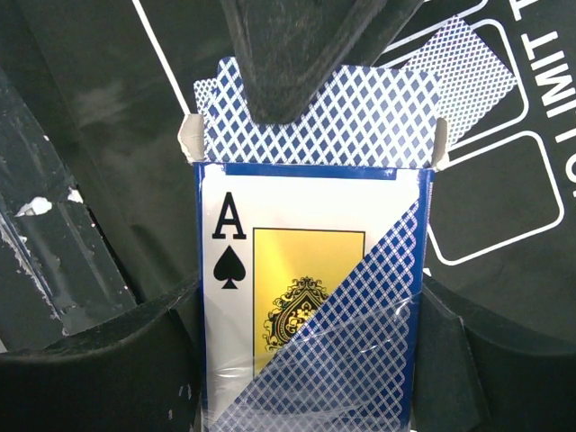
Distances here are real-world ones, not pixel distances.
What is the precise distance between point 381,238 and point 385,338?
0.029 m

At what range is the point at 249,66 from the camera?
9.9cm

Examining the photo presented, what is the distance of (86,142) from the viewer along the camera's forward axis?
295 millimetres

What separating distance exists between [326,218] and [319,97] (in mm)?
33

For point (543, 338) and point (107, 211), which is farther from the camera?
point (107, 211)

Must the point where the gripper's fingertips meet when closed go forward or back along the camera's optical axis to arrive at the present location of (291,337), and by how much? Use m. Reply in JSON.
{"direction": "back", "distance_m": 0.036}

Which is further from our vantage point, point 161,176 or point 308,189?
point 161,176

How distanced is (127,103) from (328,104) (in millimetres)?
225

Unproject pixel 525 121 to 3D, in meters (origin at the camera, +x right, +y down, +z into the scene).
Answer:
(0.162, -0.065, 0.255)

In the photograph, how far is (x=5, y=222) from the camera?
0.314 meters

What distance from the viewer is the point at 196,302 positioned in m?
0.113

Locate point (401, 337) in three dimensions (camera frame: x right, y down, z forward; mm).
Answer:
(33, 35, 109)

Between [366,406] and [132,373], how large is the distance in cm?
7.1

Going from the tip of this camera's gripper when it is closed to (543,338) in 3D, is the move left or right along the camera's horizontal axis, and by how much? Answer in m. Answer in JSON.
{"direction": "right", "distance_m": 0.042}

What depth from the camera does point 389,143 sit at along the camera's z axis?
10.5 centimetres

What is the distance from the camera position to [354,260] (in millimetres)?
108

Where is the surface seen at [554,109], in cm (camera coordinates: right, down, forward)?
(18.1, -7.3, 25.1)

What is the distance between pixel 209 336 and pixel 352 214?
0.055 meters

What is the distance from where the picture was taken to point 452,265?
0.277 metres

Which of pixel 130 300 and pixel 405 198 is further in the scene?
pixel 130 300

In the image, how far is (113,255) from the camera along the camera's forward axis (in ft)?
1.026

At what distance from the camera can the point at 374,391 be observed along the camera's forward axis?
0.369 ft

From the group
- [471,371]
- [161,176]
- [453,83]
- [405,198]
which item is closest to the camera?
[471,371]

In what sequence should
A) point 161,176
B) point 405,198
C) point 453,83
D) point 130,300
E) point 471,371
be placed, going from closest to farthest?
point 471,371 < point 405,198 < point 453,83 < point 161,176 < point 130,300

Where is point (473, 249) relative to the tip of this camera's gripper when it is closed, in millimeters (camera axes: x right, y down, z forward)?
(126, 4, 124)

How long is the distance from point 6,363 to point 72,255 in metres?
0.302

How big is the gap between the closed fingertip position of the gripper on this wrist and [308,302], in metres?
0.038
